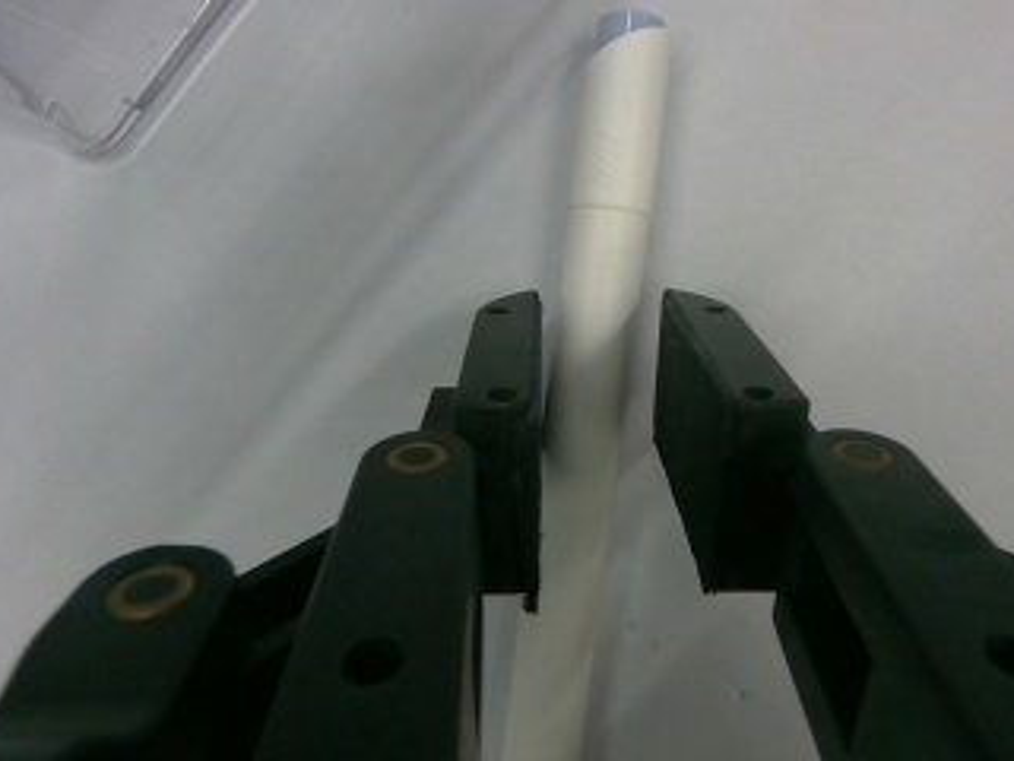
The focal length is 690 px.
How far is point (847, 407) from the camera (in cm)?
11.6
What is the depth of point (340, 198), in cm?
11.5
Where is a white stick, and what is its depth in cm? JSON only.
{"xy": [625, 68], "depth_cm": 10.3}
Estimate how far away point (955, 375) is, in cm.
11.5
